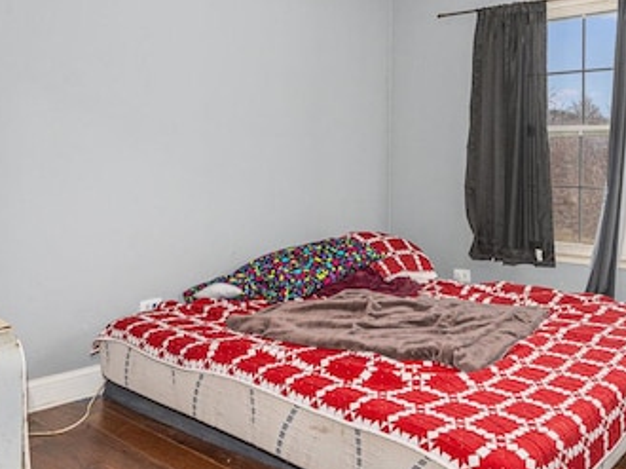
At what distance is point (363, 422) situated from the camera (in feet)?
6.86

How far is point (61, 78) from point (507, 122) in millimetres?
2495

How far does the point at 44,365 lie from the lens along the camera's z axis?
3.21 m

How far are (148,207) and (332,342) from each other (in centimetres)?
132

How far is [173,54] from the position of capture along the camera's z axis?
11.4 ft

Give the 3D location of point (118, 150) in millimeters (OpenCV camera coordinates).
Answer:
(-939, -420, 3345)

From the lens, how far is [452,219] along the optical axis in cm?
440

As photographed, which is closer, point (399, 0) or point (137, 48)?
point (137, 48)

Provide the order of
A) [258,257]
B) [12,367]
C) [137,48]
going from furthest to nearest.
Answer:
[258,257] > [137,48] > [12,367]

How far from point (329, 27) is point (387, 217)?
1.43 metres

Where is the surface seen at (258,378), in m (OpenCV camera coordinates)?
(-0.18, 0.52, 2.49)

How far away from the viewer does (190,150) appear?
361 cm

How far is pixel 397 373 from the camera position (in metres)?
2.40

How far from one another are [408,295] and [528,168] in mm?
1104

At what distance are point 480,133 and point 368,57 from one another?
102cm

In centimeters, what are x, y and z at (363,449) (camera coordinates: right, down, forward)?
(17, 66, 210)

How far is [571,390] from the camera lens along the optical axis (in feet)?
7.08

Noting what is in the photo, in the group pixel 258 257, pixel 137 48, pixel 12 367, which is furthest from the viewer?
pixel 258 257

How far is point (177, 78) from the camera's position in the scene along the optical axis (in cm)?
351

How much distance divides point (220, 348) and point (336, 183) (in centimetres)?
190

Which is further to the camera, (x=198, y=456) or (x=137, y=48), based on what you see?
(x=137, y=48)

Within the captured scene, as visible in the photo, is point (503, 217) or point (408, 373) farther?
point (503, 217)

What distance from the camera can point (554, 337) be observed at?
275cm
